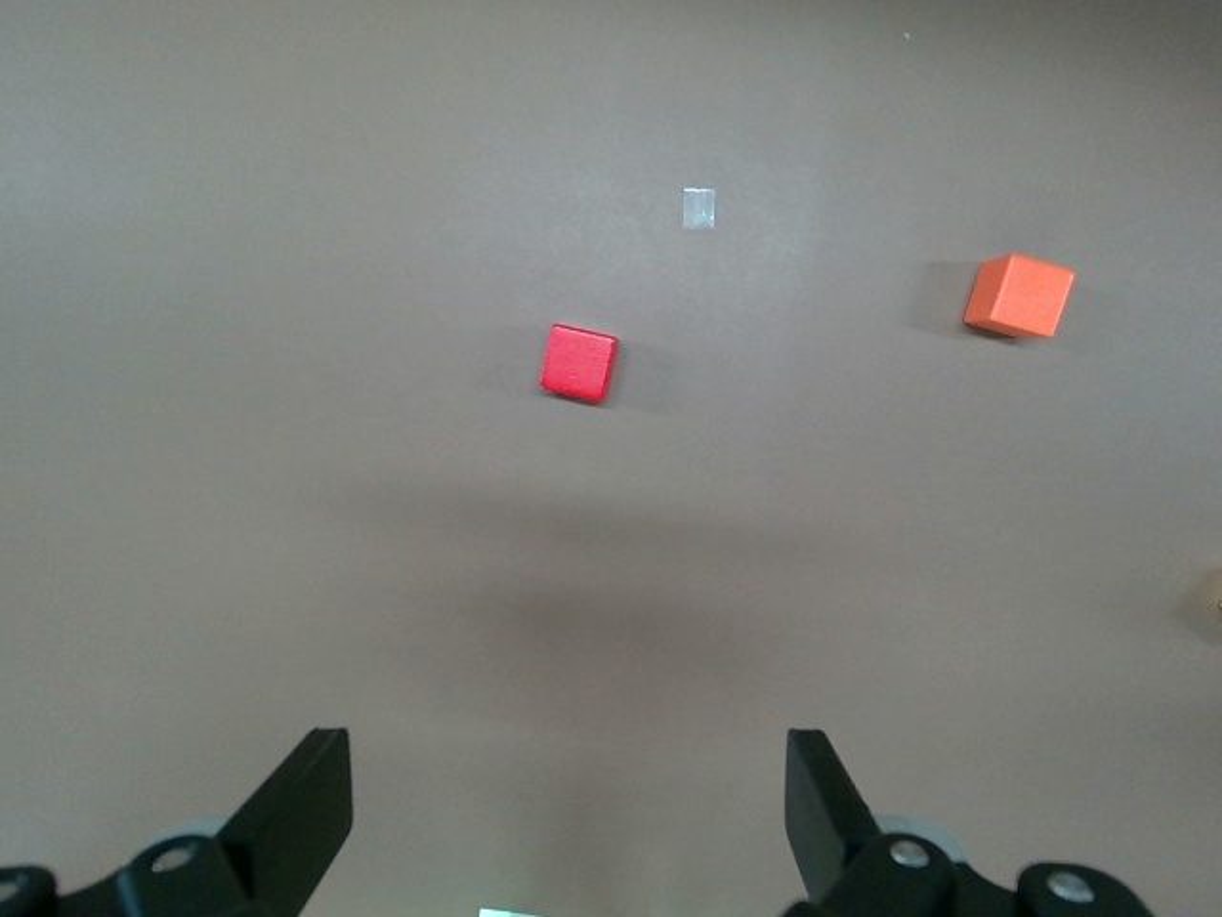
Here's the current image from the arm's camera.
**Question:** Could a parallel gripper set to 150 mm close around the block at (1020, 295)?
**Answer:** yes

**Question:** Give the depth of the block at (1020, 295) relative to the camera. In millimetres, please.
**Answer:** 526

